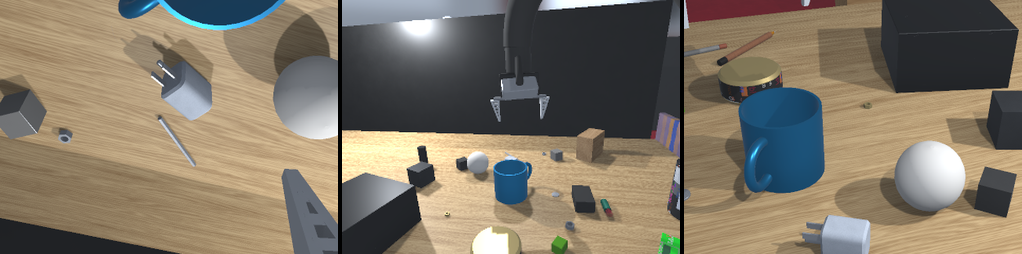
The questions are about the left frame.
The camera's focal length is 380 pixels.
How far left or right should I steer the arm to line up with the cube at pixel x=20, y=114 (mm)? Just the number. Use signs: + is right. -130
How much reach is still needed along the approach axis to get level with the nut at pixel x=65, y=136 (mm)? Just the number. 187
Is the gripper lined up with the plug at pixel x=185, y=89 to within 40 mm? No
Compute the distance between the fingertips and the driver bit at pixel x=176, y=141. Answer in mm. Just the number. 266
